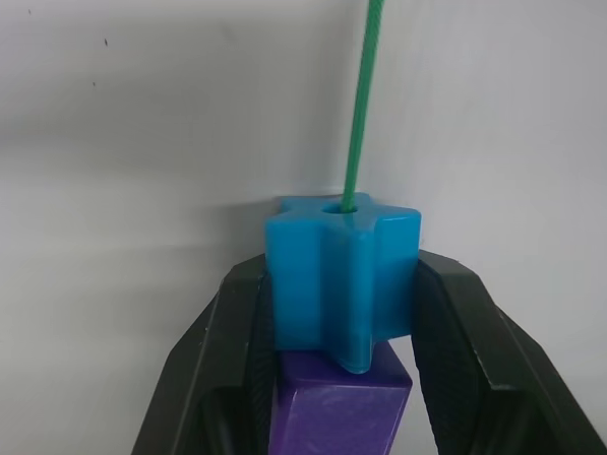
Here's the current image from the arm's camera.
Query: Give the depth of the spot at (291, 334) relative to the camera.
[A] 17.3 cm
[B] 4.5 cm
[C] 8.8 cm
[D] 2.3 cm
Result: C
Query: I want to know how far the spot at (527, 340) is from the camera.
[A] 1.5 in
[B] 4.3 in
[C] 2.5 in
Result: C
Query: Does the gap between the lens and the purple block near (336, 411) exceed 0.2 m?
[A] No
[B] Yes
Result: A
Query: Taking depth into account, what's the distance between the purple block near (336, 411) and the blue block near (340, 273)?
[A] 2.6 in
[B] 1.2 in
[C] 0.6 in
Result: B
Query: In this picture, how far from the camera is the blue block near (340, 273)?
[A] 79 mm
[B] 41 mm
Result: A
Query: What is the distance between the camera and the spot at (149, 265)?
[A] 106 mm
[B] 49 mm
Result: A
